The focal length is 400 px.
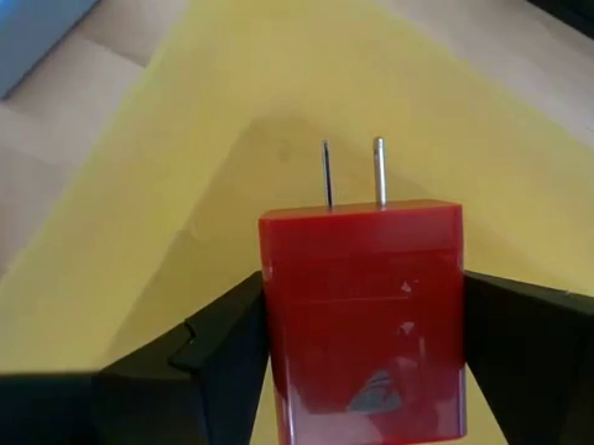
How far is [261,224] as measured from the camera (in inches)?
3.60

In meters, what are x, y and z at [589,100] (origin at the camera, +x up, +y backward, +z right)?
(0.050, -0.154, 0.120)

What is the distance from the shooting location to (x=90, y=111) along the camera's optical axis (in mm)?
147

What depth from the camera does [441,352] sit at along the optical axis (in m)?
0.090

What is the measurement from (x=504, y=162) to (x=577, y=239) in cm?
4.3

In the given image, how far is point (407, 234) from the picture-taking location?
8.8 cm

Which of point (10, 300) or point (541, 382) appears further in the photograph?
point (10, 300)

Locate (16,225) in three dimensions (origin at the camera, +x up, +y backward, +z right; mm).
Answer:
(-1, -144, -95)

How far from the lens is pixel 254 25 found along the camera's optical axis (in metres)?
0.151

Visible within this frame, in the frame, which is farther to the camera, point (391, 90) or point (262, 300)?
point (391, 90)

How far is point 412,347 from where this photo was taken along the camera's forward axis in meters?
0.091

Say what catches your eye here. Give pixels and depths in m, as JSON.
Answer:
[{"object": "red block", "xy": [363, 297], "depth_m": 0.090}]

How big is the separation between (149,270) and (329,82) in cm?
9.5

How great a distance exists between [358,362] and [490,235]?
89mm

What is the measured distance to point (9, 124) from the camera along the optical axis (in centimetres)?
14.5

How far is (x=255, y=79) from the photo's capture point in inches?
5.89

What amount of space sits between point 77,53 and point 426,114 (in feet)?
0.423

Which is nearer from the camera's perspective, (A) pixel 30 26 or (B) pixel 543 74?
(A) pixel 30 26
